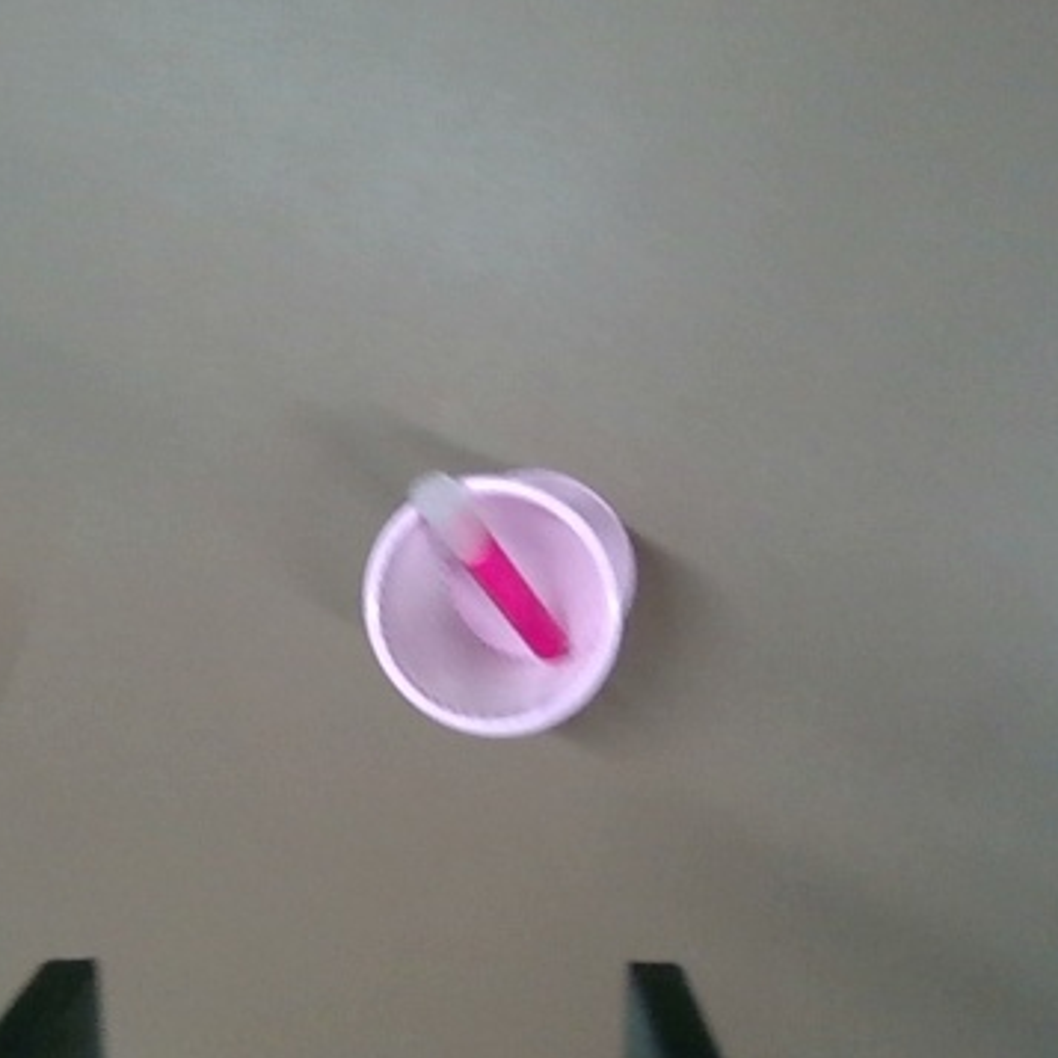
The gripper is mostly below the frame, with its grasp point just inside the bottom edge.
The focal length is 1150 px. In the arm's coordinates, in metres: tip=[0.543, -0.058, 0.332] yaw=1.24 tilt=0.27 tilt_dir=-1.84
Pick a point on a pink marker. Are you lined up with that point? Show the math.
Pink marker: at (443, 502)
Going straight down, the gripper lands at: (622, 681)
Error right in the image ≈ -0.047 m
Error up in the image ≈ 0.077 m
Image right, in the arm's axes = (cos(yaw), sin(yaw)) = (cos(1.24), sin(1.24)) = (0.325, 0.946)
Image up, in the arm's axes = (-sin(yaw), cos(yaw)) = (-0.946, 0.325)
Move = error right · image right + error up · image up = -0.047 · (0.325, 0.946) + 0.077 · (-0.946, 0.325) = (-0.088, -0.019) m
Target = tip + move = (0.543, -0.058) + (-0.088, -0.019) = (0.455, -0.077) m
Length of the move = √((-0.088)² + (-0.019)²) = 0.090 m
Lined up (within 0.02 m)? 0.090 ≥ 0.02, so no
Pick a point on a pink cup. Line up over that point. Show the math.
Pink cup: at (457, 659)
Going straight down, the gripper lands at: (622, 681)
Error right in the image ≈ -0.060 m
Error up in the image ≈ 0.014 m
Image right, in the arm's axes = (cos(yaw), sin(yaw)) = (cos(1.24), sin(1.24)) = (0.325, 0.946)
Image up, in the arm's axes = (-sin(yaw), cos(yaw)) = (-0.946, 0.325)
Move = error right · image right + error up · image up = -0.060 · (0.325, 0.946) + 0.014 · (-0.946, 0.325) = (-0.033, -0.052) m
Target = tip + move = (0.543, -0.058) + (-0.033, -0.052) = (0.510, -0.110) m
Length of the move = √((-0.033)² + (-0.052)²) = 0.062 m
Lined up before the move (within 0.02 m)? 0.062 ≥ 0.02, so no
